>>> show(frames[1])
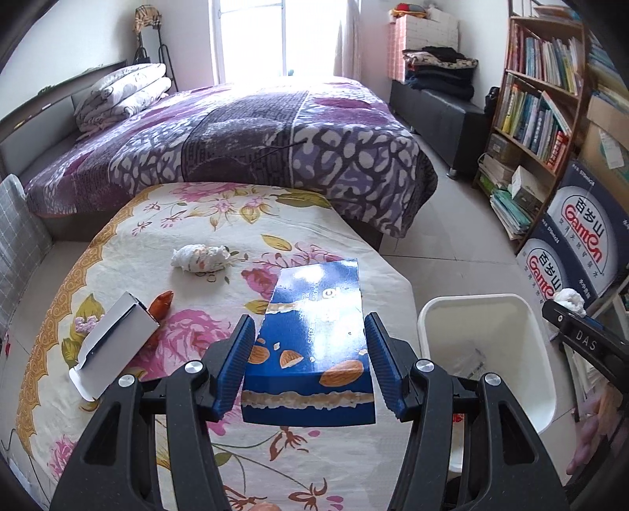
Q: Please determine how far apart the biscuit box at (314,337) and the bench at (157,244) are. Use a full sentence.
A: The real-world distance between the biscuit box at (314,337) and the bench at (157,244) is approximately 352 mm.
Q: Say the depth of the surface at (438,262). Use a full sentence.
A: The surface at (438,262) has a depth from the camera of 687 mm.
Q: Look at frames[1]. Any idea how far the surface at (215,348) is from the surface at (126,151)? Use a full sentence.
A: The surface at (215,348) and the surface at (126,151) are 738 mm apart.
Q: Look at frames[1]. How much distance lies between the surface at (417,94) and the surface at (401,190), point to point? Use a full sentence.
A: Measured point to point, the surface at (417,94) and the surface at (401,190) are 1400 mm apart.
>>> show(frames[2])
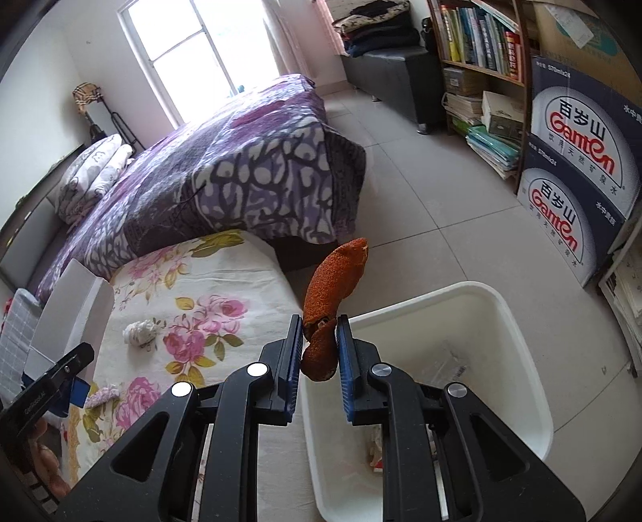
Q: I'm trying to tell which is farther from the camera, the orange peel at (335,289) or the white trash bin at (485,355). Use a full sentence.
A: Comparing the white trash bin at (485,355) and the orange peel at (335,289), the more distant object is the white trash bin.
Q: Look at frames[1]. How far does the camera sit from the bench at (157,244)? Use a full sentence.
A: The bench at (157,244) has a depth from the camera of 345 mm.
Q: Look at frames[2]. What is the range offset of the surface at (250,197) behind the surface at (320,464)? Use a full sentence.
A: The difference in camera distance, the surface at (250,197) minus the surface at (320,464), is 283 mm.
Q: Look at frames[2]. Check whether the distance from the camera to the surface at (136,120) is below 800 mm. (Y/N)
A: N
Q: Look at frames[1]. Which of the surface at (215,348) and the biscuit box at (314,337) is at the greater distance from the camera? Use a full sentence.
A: Between the biscuit box at (314,337) and the surface at (215,348), the one that lies farther from the camera is the biscuit box at (314,337).
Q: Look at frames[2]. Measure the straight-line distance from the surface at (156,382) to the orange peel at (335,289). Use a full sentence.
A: From the surface at (156,382) to the orange peel at (335,289) it is 332 mm.
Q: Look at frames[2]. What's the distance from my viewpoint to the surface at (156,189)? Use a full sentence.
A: In camera coordinates, the surface at (156,189) has a depth of 509 mm.
